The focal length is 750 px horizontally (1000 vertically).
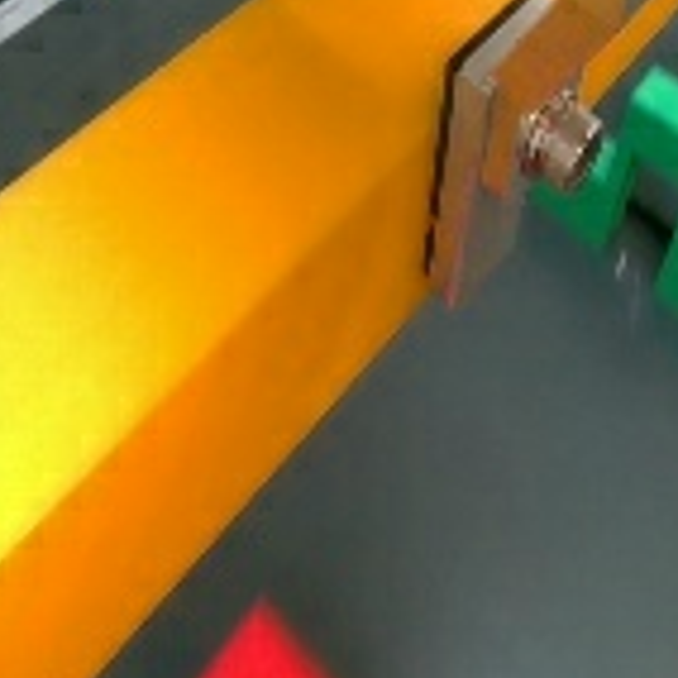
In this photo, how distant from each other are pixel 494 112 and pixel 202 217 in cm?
4.3

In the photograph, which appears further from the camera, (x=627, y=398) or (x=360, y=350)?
(x=627, y=398)

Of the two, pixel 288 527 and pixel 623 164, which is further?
pixel 623 164

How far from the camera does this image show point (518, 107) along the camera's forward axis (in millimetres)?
104

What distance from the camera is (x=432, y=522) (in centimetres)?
43.6

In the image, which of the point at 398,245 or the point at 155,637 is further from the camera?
the point at 155,637

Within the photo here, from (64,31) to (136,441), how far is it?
34.4 centimetres

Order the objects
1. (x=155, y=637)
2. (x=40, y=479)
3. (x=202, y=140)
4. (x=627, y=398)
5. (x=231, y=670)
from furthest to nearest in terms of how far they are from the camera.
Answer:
(x=627, y=398) > (x=155, y=637) > (x=231, y=670) > (x=202, y=140) > (x=40, y=479)

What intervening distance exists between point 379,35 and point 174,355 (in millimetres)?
55

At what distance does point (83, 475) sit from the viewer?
88 millimetres

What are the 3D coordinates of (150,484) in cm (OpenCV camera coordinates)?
(-2.5, 1.5, 10.0)

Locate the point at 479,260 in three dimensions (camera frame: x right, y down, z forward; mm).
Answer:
(25, -10, 132)

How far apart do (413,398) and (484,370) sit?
0.050 m

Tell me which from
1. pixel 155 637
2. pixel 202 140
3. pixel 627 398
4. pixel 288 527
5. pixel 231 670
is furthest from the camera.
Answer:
pixel 627 398

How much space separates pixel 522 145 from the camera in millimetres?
108

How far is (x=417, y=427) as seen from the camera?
0.464m

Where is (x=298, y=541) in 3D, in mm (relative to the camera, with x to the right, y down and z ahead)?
(-23, 87, 429)

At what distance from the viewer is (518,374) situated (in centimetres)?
48.3

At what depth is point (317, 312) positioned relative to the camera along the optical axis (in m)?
0.113

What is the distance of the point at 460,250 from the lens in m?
0.126

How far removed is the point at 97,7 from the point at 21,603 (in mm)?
358

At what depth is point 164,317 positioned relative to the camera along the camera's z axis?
99 mm

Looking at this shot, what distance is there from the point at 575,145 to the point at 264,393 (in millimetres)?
52
